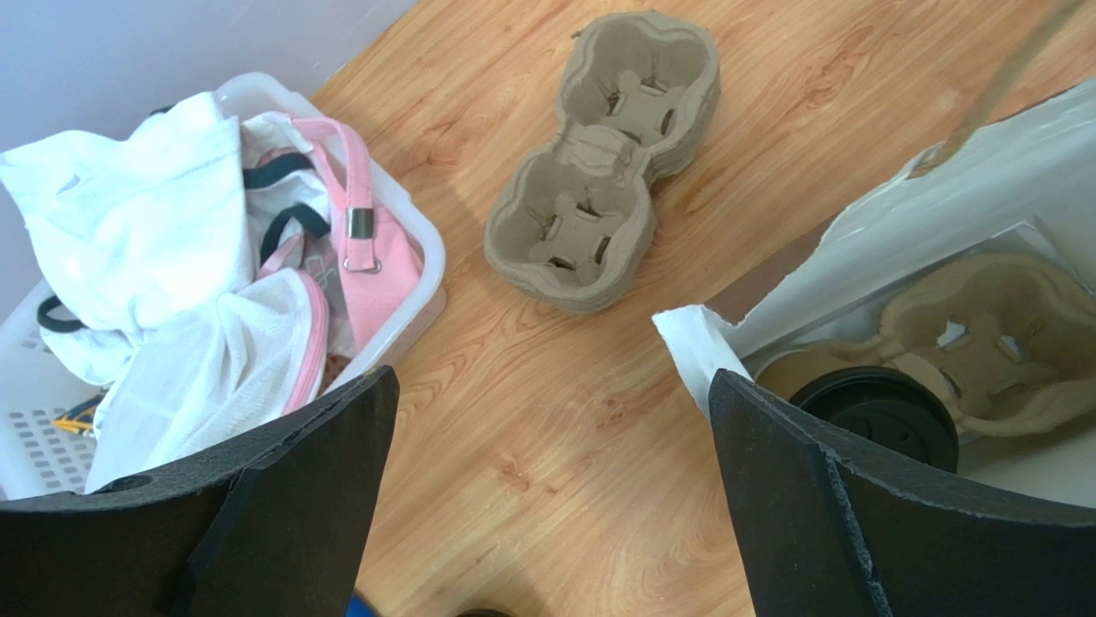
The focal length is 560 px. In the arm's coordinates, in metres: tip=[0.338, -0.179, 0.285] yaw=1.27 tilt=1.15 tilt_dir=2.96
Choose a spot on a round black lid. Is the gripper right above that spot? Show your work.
Round black lid: at (869, 399)
Where the gripper would land: (651, 435)
Offset right in the picture: about 0.112 m
Offset up in the picture: about 0.008 m
Picture right, in the arm's axes = (cos(yaw), sin(yaw)) = (cos(1.27), sin(1.27)) = (0.296, 0.955)
Picture up, in the arm's axes = (-sin(yaw), cos(yaw)) = (-0.955, 0.296)
Move = offset right * picture right + offset up * picture up = 0.112 * (0.296, 0.955) + 0.008 * (-0.955, 0.296) = (0.026, 0.109) m
New position = tip + move = (0.338, -0.179) + (0.026, 0.109) = (0.364, -0.070) m
Length of the move = sqrt(0.026^2 + 0.109^2) = 0.112 m
Lined up (within 0.02 m)? 0.112 >= 0.02, so no
